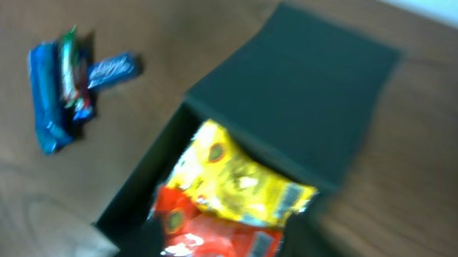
Moving the center of a region of interest from the lid over to the blue packet at pixel [53, 137], is the horizontal move to the left or right? -> Left.
Answer false or true: in the wrist camera view, the gripper is to the left of the lid. -> True.
If this image were displayed normally, would the blue packet at pixel [53, 137] show up on the left or right half? -> Left.
